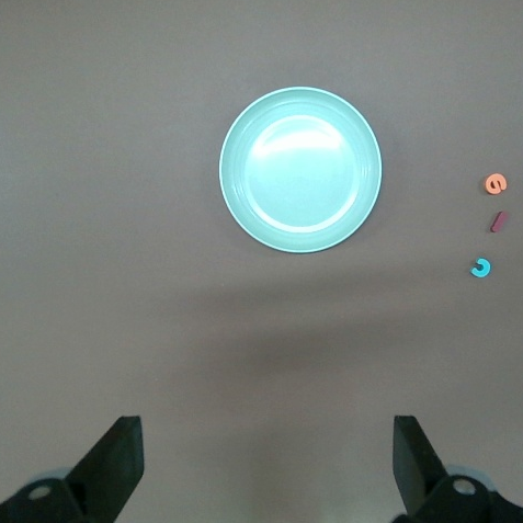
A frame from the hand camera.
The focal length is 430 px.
Camera view: the round pale mint-green plate at x=300, y=152 left or right of the gripper?
=> Right.
What is the forward (approach-axis) distance from the jaw tips to the round pale mint-green plate at x=300, y=152?
=> 382 millimeters.
In the wrist-mounted camera's picture, how far above or below the tool's aim does the round pale mint-green plate at x=300, y=152 appear?
=> Up by 169 millimeters.
